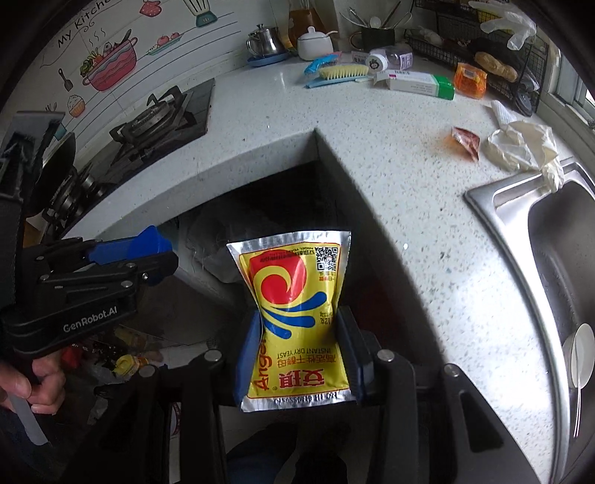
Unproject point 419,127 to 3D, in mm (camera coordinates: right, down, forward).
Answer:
(141, -148, 208)

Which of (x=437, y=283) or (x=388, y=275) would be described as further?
(x=388, y=275)

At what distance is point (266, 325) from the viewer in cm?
11.0

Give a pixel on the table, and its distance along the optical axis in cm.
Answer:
(391, 209), 16.3 cm

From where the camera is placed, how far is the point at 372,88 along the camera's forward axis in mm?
275

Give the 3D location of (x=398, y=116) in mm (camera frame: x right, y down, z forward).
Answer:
(123, -171, 225)

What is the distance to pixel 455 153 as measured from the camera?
0.180 m

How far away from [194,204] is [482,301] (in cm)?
32.6

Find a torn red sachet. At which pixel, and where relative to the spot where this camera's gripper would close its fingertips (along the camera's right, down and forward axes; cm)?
(465, 143), offset (16.8, -14.9, 3.6)

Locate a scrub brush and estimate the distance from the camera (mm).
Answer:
(342, 73), 284 mm

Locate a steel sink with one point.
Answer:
(521, 209)

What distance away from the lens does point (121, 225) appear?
253mm

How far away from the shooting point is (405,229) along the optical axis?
0.500 feet

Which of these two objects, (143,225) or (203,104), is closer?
(143,225)

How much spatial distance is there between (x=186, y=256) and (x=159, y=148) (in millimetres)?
269

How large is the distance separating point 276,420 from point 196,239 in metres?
0.758

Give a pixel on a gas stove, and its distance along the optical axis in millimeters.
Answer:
(156,123), 362 millimeters

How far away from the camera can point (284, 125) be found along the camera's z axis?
0.251 m

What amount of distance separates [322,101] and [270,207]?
0.376 m

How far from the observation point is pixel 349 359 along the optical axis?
0.082 m

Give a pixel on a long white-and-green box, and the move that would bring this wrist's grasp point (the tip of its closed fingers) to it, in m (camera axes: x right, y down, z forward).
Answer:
[417, 84], offset (0.178, -0.295, 0.109)

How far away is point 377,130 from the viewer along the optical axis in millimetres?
214

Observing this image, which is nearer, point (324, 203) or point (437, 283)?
point (437, 283)
